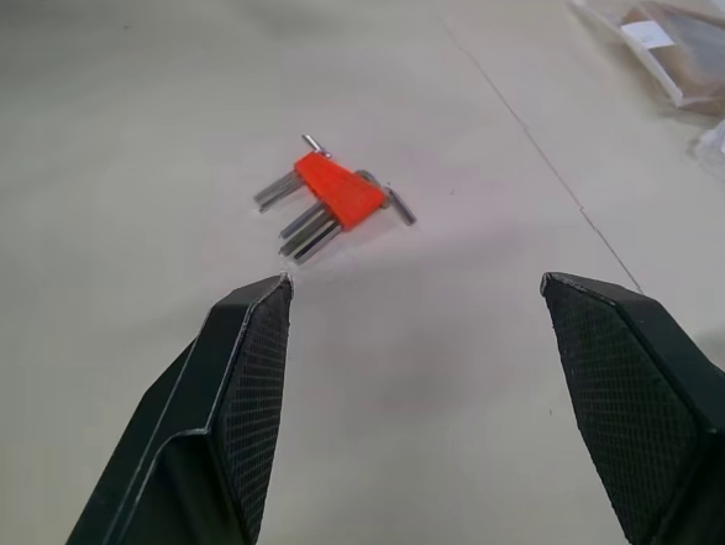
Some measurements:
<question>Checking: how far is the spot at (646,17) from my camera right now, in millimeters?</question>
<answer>459 millimeters.</answer>
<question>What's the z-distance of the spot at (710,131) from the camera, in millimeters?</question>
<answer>406 millimeters.</answer>
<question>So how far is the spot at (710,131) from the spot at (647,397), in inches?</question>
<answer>17 inches.</answer>
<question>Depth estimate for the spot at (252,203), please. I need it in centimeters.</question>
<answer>25 centimeters.</answer>
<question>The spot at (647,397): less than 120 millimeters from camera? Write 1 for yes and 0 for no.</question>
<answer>1</answer>
